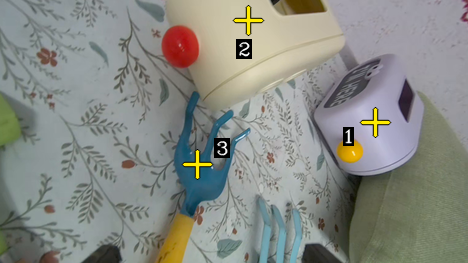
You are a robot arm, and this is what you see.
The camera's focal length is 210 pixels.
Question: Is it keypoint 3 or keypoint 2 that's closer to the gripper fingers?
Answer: It would be keypoint 3.

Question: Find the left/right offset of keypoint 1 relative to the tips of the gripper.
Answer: Probably 19.9 cm right.

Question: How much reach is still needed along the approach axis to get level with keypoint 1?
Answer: Keypoint 1: 17.5 cm.

